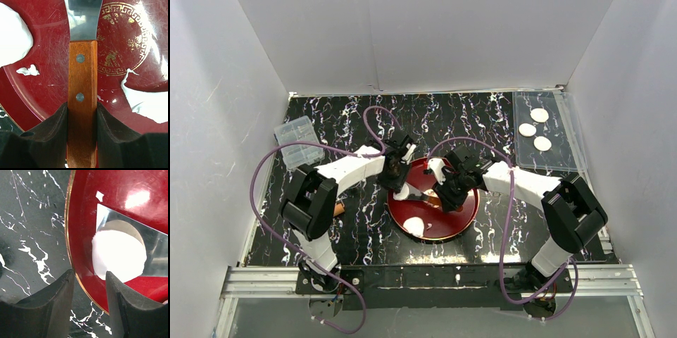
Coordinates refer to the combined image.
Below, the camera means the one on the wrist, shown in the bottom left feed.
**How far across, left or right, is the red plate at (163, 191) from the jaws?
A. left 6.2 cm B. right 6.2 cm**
B

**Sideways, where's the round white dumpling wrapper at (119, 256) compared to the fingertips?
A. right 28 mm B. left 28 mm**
A

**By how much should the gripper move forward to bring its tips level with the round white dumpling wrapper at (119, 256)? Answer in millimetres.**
9 mm

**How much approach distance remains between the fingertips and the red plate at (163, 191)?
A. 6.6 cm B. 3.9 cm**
B

